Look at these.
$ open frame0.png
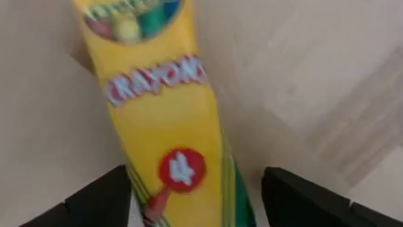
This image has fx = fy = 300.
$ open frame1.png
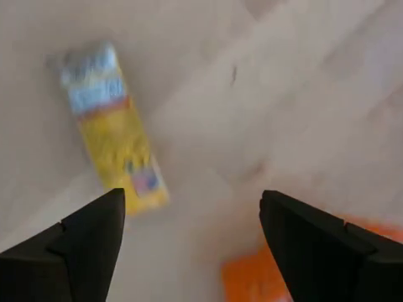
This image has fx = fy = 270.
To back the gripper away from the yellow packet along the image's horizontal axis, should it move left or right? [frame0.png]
right
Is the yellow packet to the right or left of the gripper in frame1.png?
left
